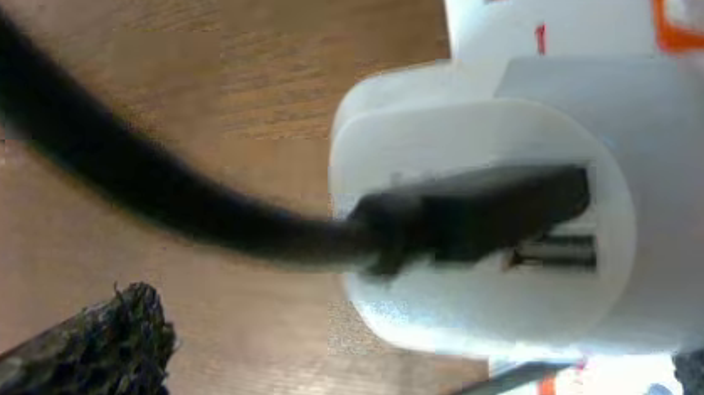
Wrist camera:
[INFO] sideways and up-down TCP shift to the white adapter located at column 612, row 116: right: 1.0 inches; up: 1.6 inches
